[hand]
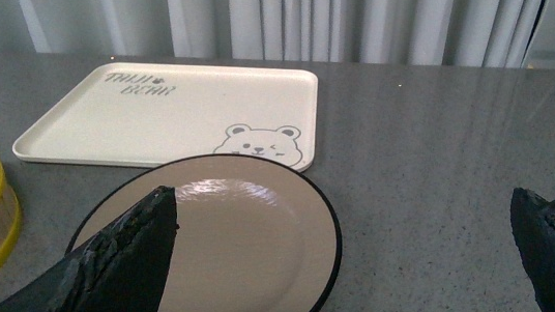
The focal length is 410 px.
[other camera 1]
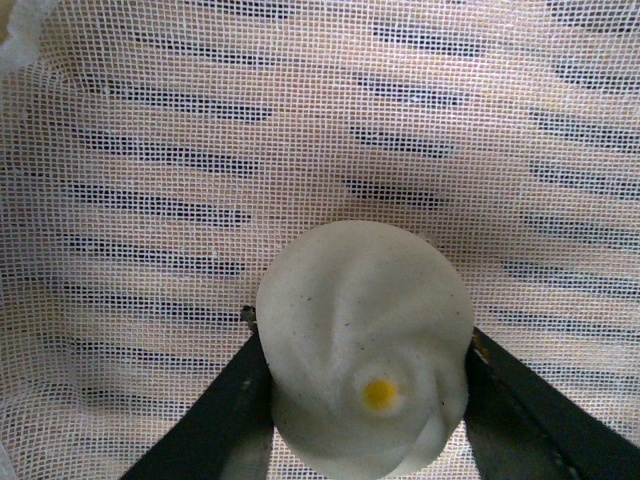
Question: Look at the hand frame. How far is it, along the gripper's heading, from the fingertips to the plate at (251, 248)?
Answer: Something like 7.2 in.

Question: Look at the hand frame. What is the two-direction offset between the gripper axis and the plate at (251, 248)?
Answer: Jog 2.1 in to the left and 8.9 in down.

